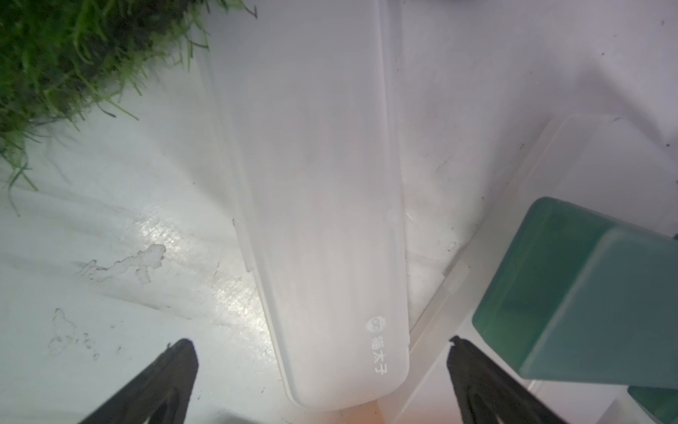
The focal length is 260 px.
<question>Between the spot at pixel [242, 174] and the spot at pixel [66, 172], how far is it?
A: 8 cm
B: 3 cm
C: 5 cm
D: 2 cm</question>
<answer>A</answer>
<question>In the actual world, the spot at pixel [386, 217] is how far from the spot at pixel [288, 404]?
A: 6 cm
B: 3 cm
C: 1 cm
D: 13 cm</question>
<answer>D</answer>
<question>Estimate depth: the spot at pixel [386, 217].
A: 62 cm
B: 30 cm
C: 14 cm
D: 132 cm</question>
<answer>C</answer>
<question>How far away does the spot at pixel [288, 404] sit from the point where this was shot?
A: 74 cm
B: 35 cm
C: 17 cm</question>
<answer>C</answer>
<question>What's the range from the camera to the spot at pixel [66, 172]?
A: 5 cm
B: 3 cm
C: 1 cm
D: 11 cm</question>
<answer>D</answer>
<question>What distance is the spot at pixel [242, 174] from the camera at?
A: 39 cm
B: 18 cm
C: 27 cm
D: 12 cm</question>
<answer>D</answer>
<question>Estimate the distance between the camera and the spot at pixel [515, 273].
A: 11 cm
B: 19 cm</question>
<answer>A</answer>
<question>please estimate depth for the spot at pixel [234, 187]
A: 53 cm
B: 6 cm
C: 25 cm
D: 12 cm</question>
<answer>D</answer>
